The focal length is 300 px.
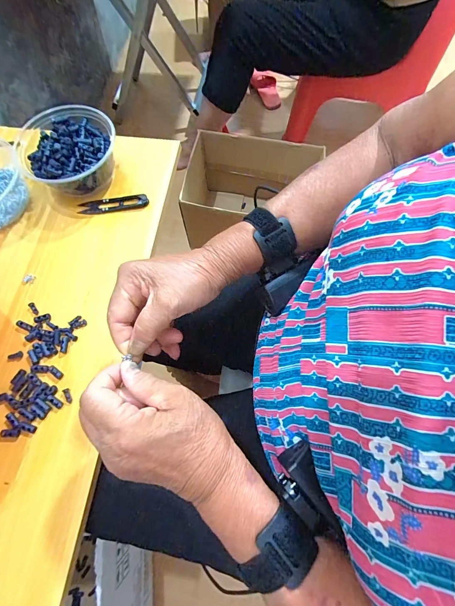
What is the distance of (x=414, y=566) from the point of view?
0.135m

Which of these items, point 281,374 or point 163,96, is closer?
point 281,374

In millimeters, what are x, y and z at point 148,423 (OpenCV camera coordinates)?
(-56, 85, 209)

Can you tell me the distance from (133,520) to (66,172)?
42.7 cm

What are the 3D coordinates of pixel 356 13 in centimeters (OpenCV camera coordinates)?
(30.1, -67.5, 68.9)

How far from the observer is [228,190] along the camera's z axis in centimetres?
100.1

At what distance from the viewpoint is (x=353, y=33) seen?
724 mm

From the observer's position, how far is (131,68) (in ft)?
3.685

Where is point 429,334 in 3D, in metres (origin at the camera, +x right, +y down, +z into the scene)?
(0.100, 0.016, 0.146)

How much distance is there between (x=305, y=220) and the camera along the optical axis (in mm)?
272

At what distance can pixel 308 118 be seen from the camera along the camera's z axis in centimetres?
99.6

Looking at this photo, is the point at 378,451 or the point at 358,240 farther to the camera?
the point at 358,240

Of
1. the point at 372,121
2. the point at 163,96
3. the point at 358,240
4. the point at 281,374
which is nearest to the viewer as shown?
the point at 358,240

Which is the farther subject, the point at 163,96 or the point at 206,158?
the point at 163,96

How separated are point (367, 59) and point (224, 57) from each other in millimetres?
376

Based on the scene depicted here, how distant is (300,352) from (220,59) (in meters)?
0.847

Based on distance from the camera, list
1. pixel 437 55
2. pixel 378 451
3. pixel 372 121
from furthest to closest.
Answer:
pixel 372 121 → pixel 437 55 → pixel 378 451

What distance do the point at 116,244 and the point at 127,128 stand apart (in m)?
1.171

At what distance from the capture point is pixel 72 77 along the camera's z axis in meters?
1.025

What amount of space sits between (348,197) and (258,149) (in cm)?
65.3

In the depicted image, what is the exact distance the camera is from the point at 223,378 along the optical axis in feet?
1.502

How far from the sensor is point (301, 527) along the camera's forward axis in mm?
210

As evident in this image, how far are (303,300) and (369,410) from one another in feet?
0.389
